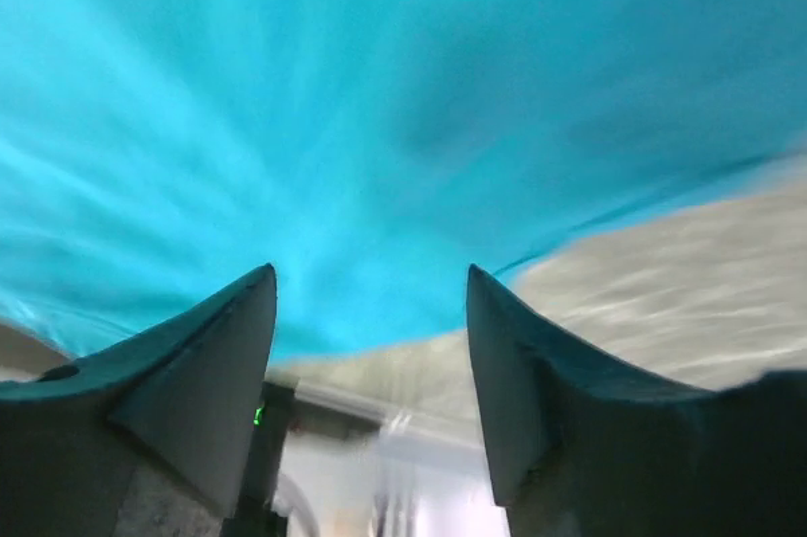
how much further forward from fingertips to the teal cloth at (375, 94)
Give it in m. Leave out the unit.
0.068
